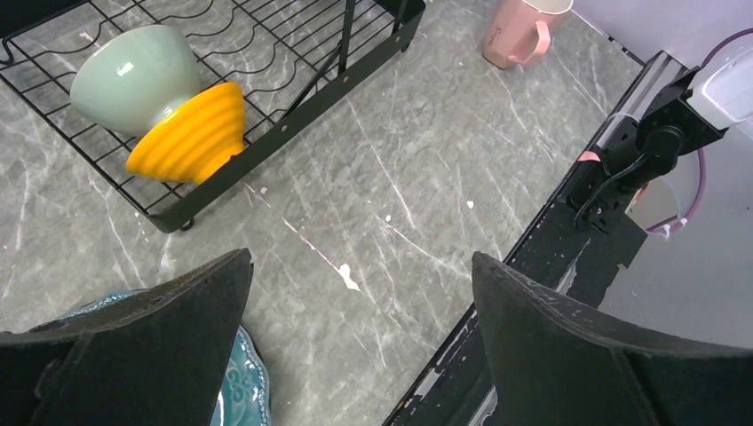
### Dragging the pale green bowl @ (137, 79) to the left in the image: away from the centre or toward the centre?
away from the centre

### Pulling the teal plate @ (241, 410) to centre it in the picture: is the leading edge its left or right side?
right

